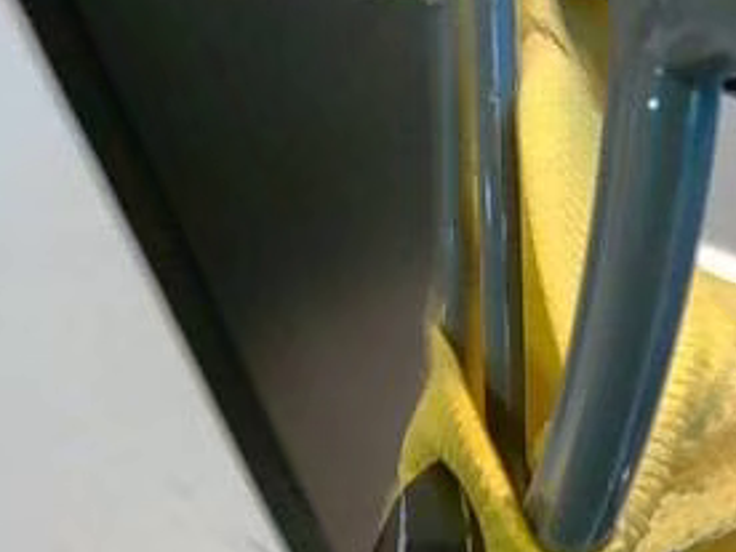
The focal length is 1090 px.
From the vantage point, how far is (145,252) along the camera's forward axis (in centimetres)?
98.7

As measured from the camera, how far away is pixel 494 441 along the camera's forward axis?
84mm

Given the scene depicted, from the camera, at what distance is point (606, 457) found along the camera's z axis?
69 mm

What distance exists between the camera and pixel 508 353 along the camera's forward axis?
8.7cm

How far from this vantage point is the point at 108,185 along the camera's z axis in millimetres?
961

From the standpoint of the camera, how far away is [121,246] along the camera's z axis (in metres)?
0.975

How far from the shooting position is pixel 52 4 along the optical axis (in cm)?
92.1

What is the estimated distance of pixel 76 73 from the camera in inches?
36.91

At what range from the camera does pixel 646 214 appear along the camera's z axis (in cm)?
6.1
